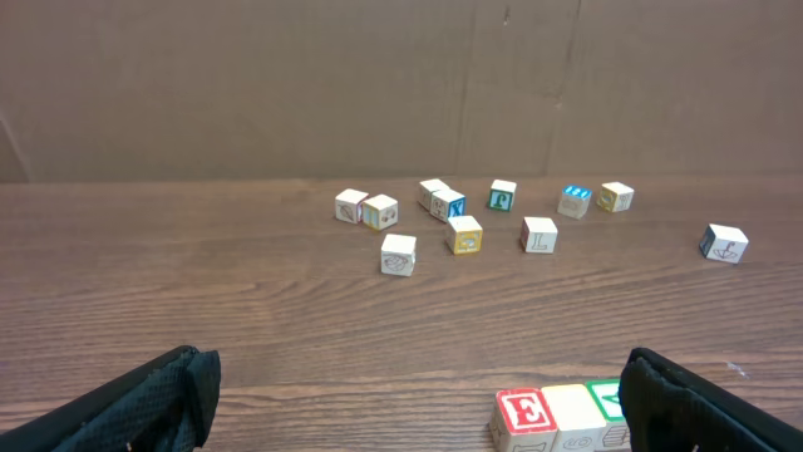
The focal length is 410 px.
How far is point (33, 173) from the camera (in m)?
0.58
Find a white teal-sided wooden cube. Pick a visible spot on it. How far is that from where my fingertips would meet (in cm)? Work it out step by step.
Where the fingertips would meet: at (398, 371), depth: about 9.5 cm
White teal-sided wooden cube: at (723, 244), depth: about 43.8 cm
Forward = object depth - fingertip depth = 43.8 - 9.5 = 34.3 cm
Right of the fingertips: about 34.9 cm
Down from the fingertips: about -1.5 cm
Total distance = sqrt(forward^2 + right^2 + down^2) = sqrt(34.3^2 + 34.9^2 + (-1.5)^2) = 49.0 cm
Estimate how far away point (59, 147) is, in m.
0.57
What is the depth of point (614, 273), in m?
0.42
